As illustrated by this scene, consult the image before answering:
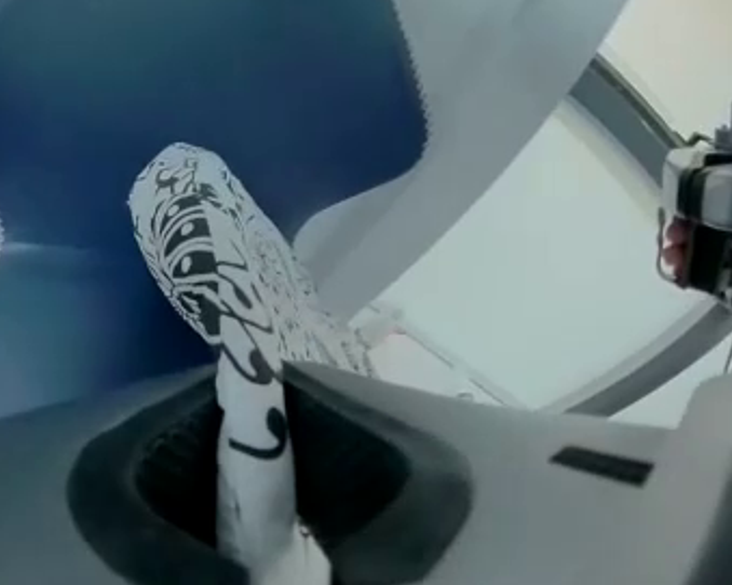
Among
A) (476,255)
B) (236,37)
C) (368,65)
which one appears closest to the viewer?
(236,37)

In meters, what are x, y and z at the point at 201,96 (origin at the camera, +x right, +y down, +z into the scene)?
(-0.123, -0.153, 0.201)

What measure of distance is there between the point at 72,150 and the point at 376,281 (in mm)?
536

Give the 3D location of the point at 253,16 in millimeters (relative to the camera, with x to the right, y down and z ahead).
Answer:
(-74, -214, 183)

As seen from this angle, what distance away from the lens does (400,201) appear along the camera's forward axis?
52.6 centimetres

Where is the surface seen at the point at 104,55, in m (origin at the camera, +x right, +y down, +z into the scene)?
(-0.167, -0.154, 0.129)

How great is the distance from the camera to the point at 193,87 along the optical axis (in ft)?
0.625

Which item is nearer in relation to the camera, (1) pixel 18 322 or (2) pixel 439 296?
(1) pixel 18 322

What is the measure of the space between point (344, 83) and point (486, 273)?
793 millimetres

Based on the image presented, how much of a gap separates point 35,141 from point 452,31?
0.495 meters

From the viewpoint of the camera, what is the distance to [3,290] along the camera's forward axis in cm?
19.1

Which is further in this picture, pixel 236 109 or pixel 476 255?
pixel 476 255

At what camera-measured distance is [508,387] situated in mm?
1249

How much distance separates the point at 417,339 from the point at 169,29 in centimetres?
108.4

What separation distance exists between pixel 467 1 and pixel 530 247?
2.194 feet

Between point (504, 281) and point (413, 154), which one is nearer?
point (413, 154)

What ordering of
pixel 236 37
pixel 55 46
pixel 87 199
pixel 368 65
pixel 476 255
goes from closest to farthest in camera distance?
1. pixel 55 46
2. pixel 236 37
3. pixel 87 199
4. pixel 368 65
5. pixel 476 255

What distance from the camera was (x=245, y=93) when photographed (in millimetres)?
222

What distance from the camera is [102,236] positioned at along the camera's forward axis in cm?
25.4

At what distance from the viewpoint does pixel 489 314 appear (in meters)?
1.058

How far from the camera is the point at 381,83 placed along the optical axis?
0.980 ft

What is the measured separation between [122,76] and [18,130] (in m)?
0.093

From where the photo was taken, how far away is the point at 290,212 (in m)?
0.383
